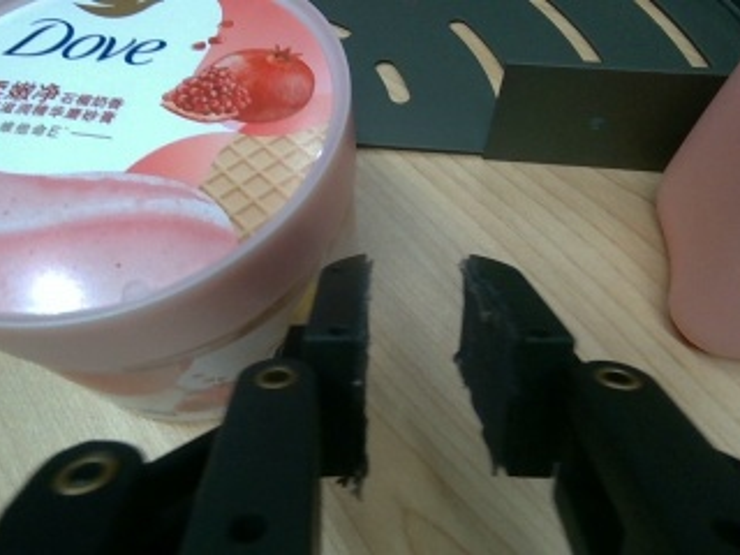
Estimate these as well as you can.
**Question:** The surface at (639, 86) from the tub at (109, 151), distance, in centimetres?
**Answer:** Approximately 14.0 centimetres.

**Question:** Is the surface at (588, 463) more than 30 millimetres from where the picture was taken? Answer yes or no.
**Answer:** yes

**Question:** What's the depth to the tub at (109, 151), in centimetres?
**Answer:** Roughly 8.9 centimetres from the viewpoint.

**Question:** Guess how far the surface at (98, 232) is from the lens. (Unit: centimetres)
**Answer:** I'd say 8.1 centimetres.

